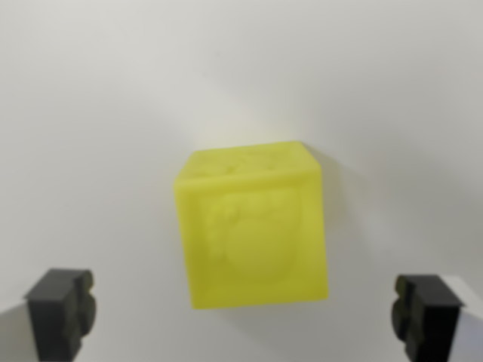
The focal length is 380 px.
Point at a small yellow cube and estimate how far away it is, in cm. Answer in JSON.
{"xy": [249, 201], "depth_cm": 14.2}
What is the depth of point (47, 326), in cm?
8.9
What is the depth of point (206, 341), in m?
0.21
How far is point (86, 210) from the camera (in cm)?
19.6
